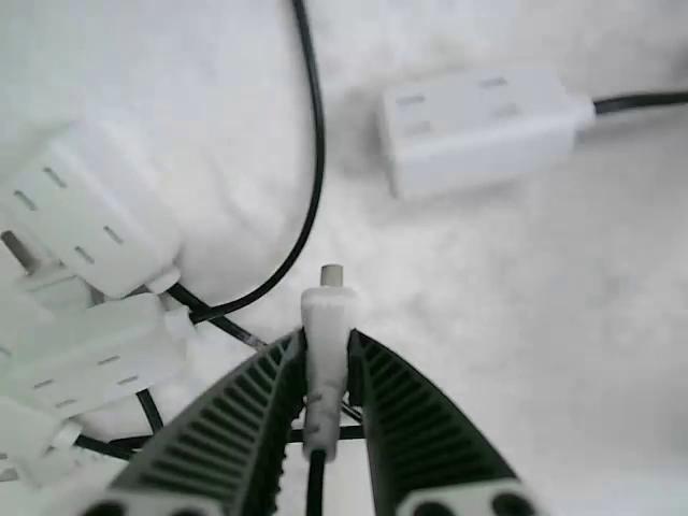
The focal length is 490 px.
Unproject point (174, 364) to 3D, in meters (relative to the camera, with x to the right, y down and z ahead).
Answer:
(-0.051, 0.035, 0.156)

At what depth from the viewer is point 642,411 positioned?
0.687 feet

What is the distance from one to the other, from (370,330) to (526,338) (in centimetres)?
6.0

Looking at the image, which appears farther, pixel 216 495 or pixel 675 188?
pixel 675 188

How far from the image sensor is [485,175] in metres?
0.135

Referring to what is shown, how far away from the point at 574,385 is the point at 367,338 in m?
0.122

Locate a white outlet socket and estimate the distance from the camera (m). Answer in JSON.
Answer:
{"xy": [478, 123], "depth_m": 0.126}

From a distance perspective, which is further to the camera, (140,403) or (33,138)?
(140,403)

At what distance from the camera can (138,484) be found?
7.7 centimetres

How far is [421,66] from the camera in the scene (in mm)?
136

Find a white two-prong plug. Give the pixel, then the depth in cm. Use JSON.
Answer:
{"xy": [327, 323], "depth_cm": 12.1}

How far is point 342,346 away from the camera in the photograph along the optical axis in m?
0.122

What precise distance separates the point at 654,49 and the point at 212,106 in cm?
12.4

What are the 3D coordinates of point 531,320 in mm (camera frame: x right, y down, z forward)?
(74, 25, 182)

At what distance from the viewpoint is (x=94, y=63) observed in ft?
0.442

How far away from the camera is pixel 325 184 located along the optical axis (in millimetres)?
153

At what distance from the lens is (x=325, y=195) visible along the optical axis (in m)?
0.155

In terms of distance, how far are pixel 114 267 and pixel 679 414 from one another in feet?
0.774

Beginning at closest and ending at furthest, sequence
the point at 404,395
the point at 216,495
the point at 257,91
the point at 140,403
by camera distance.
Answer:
the point at 216,495 → the point at 404,395 → the point at 257,91 → the point at 140,403
